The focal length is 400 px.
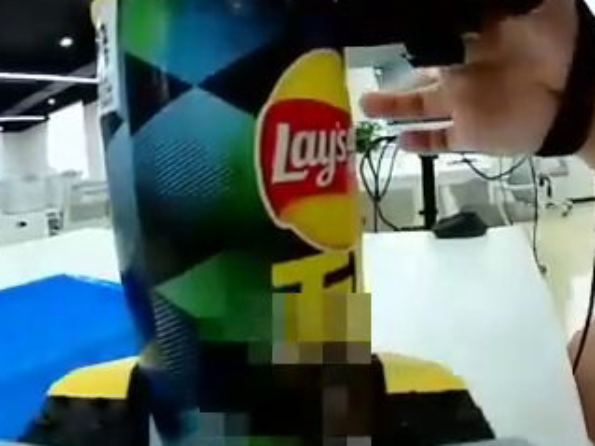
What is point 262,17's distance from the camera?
6.7cm

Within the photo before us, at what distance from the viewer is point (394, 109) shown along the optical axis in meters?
0.22

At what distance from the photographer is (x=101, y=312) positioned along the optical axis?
301mm

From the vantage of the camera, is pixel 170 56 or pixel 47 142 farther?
pixel 47 142

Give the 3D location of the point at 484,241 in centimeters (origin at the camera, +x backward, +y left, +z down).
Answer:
(-55.5, -28.5, 3.5)

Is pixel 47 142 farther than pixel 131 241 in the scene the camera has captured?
Yes

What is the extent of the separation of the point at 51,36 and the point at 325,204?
16.378 ft

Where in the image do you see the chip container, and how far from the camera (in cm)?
(226,260), 7.3 cm

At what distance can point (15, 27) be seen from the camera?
3.08 meters

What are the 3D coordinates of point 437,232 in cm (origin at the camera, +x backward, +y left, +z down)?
(-61.8, -22.9, 1.9)

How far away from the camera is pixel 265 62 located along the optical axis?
69mm

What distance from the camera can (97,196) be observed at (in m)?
2.59

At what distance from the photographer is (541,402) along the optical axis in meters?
0.19

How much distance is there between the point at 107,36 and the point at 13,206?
102.45 inches

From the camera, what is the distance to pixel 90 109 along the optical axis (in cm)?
461.9

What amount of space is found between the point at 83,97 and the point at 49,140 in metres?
0.78

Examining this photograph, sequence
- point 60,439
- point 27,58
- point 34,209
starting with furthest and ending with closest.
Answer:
point 27,58 → point 34,209 → point 60,439

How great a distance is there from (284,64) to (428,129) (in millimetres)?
173
